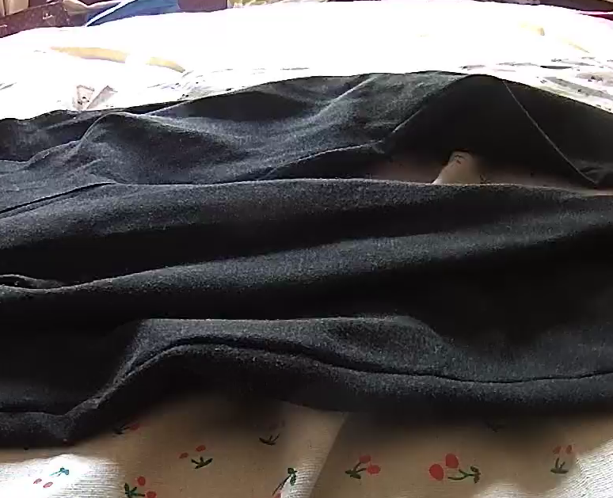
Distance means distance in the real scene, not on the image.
The distance separating point <315, 442> and point <352, 454> is roughly 0.6 inches.
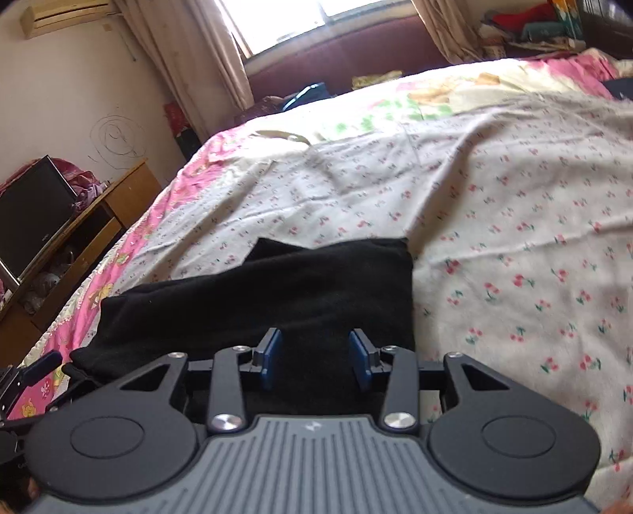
The distance separating point <499, 100> and point <496, 56> is roughly 58.1 inches.
